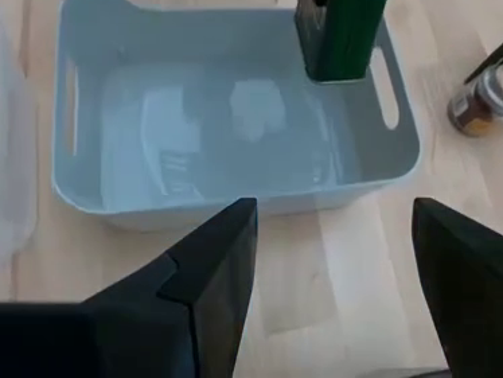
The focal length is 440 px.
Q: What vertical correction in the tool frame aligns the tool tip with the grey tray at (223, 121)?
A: Down: 4.5 cm.
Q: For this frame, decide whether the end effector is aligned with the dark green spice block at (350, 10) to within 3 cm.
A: No.
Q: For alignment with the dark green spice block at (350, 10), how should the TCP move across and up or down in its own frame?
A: Right: 1.4 cm, then up: 4.1 cm.
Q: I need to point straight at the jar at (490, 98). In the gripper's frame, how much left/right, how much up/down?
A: Right: 13.1 cm, then down: 2.9 cm.
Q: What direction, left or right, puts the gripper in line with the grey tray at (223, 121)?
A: Left.
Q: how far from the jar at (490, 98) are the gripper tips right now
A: 24.8 cm.
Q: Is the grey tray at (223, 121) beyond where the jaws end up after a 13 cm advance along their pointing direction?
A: Yes.
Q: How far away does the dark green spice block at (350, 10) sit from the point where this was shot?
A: 19.4 cm.
